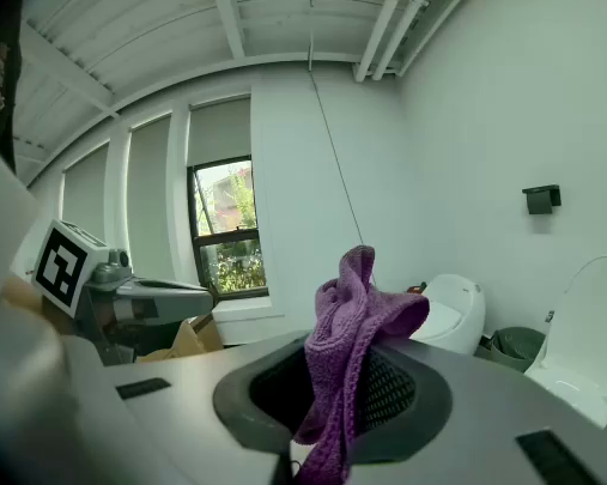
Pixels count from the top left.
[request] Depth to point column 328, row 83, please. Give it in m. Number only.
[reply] 1.44
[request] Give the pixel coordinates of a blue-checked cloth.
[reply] no blue-checked cloth in view
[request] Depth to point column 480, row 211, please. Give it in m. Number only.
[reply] 0.85
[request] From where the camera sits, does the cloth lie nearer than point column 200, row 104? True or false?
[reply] true
